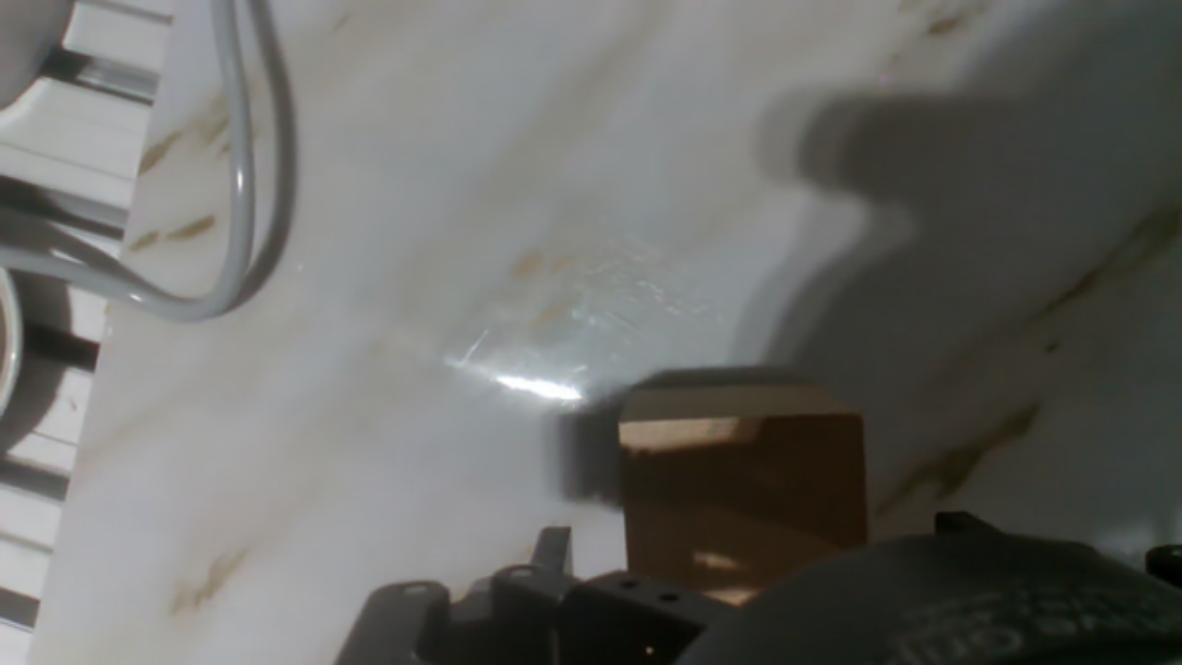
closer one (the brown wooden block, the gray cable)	brown wooden block
